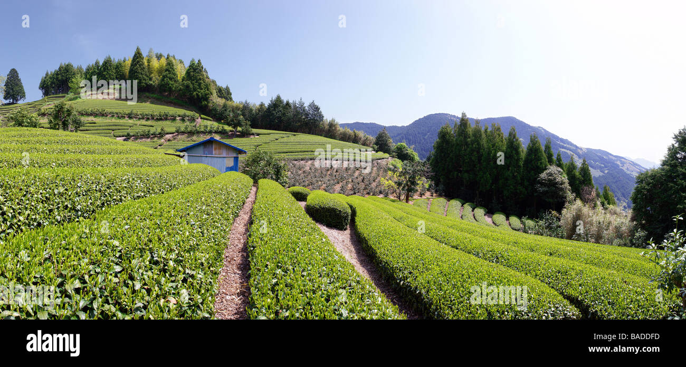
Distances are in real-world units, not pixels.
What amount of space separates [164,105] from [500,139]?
83633mm

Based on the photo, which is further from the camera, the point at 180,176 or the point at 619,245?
the point at 619,245

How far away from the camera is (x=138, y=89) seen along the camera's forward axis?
72375 millimetres

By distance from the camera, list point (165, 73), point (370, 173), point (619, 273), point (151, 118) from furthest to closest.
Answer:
point (165, 73), point (151, 118), point (370, 173), point (619, 273)

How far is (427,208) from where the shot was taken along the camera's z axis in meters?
29.8

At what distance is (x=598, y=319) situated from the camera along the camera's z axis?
4.91 meters

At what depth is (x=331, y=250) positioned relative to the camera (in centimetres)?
613

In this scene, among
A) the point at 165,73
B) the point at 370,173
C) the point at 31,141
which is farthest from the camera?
the point at 165,73

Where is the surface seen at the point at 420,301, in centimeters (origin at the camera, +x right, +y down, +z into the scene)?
(173, 263, 522)

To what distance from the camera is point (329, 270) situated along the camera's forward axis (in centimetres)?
473

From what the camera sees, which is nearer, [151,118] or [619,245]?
[619,245]

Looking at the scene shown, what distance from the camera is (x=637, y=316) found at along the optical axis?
477 centimetres

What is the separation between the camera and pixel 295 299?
3617mm

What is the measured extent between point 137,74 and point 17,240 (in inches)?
3745

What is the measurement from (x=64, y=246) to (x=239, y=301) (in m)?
2.83

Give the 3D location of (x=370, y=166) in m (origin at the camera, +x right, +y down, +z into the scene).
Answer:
(4.66, -2.89, 39.50)

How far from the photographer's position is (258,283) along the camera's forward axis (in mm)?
4289

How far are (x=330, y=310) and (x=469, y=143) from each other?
3837 cm

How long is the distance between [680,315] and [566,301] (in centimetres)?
192

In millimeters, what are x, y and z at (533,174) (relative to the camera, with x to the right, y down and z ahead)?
(24916, -1210, 30750)

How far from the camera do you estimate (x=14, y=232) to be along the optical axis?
461 centimetres

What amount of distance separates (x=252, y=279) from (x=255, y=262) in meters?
0.67

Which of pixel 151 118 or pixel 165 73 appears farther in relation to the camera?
pixel 165 73
